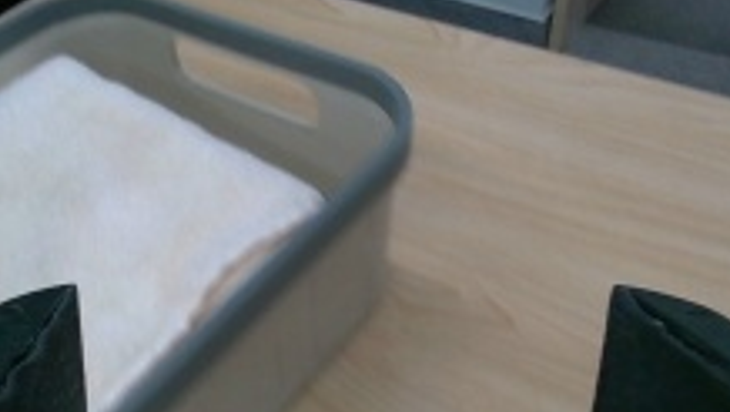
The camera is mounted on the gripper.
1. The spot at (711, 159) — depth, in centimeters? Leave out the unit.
36.2
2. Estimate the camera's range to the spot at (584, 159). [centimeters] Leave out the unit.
36.6
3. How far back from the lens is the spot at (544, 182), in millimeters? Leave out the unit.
355
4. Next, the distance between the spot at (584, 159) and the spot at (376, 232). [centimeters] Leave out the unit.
15.1
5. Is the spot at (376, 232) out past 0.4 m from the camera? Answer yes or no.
no
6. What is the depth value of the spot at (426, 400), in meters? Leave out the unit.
0.267
